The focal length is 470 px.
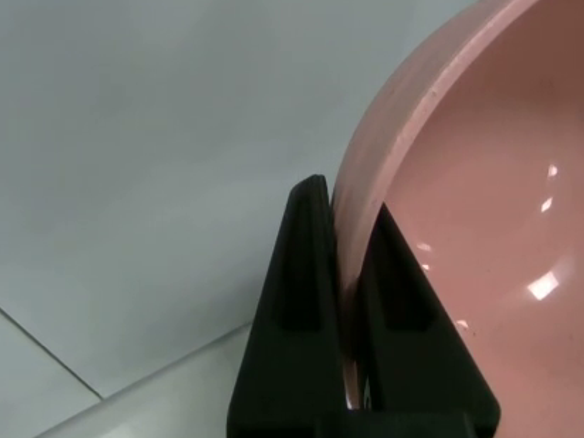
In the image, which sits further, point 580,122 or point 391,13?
point 391,13

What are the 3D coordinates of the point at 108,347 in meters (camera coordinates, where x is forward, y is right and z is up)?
(0.413, -0.164, -0.116)

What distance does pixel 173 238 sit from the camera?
1.029 feet

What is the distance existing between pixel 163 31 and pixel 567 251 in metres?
0.168

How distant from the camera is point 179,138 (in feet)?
0.757

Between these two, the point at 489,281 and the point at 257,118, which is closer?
the point at 489,281

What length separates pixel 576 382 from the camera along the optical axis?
0.154 m

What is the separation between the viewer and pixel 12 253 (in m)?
0.234

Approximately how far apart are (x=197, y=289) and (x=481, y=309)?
29.8 centimetres

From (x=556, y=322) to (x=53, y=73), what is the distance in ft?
0.653

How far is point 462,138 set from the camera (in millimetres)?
137

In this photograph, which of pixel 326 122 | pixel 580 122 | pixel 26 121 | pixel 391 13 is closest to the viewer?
pixel 580 122

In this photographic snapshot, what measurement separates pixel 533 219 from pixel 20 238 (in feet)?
0.753

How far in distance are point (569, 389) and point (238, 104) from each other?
18.6 cm

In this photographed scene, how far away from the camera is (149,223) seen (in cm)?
28.2

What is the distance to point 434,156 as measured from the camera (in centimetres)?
13.8

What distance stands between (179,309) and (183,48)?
0.976 ft

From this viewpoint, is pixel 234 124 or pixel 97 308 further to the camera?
pixel 97 308

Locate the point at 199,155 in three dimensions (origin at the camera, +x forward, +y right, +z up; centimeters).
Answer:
(25.2, -5.0, 3.4)

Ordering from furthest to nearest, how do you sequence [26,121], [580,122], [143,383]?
[143,383] > [26,121] > [580,122]

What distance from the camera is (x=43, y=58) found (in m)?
0.158

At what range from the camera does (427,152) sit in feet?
0.444

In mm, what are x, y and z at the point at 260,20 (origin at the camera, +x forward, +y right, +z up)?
(196, -13, 84)
